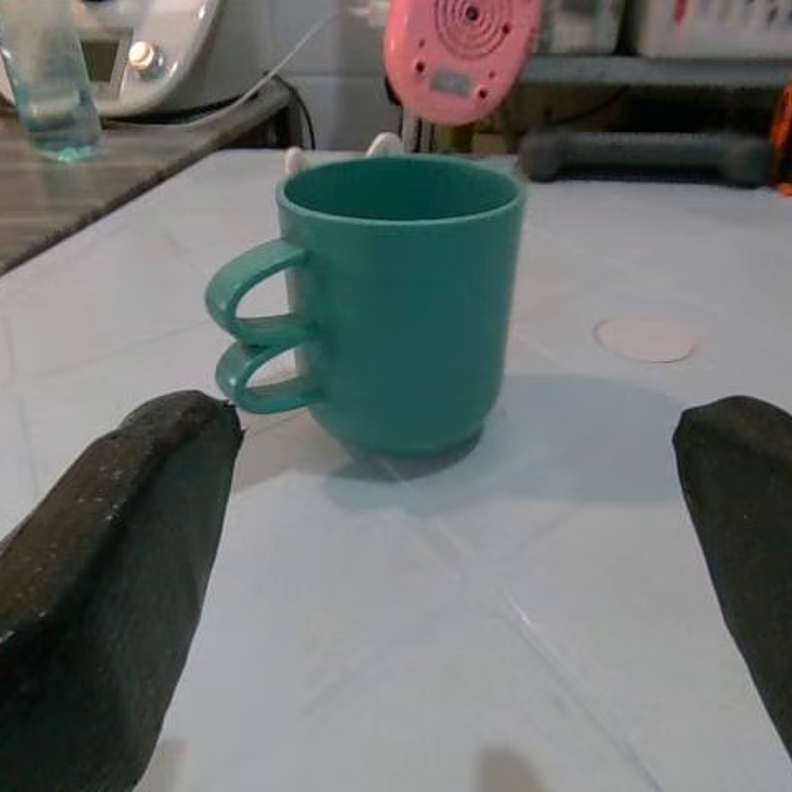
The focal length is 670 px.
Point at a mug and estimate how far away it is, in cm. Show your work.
Pixel: (396, 296)
Edge pixels: (210, 280), (509, 320)
Apparent size = sqrt((509 - 210)^2 + (320 - 280)^2) = 302 px
Physical size ≈ 9.7 cm
Distance = focal length * physical size / apparent size = 670 * 9.7 / 302 = 21.5 cm
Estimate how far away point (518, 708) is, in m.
0.17
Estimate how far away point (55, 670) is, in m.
0.06
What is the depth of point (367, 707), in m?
0.17
